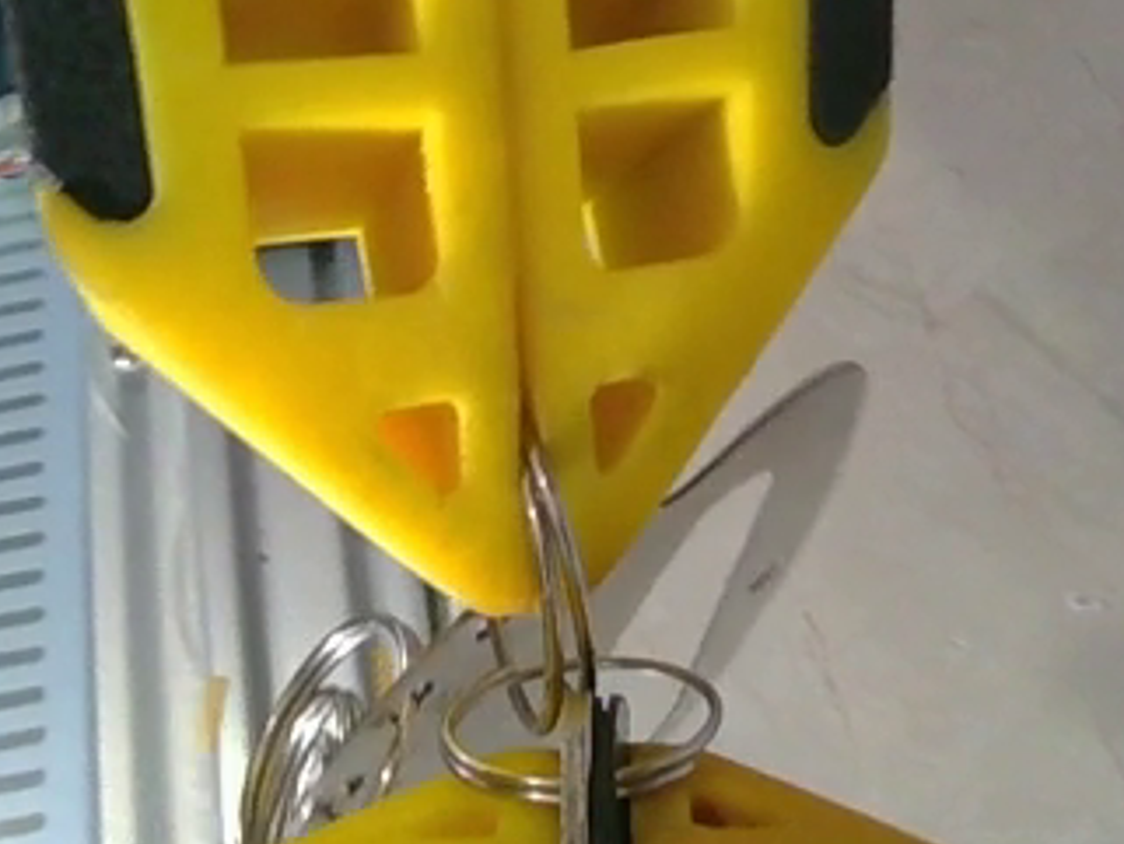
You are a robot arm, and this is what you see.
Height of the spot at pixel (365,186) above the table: 29 cm.
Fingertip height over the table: 26 cm.
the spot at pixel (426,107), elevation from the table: 30 cm.
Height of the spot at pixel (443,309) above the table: 29 cm.
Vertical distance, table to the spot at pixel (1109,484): 0 cm.
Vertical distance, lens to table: 36 cm.
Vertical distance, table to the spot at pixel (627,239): 28 cm.
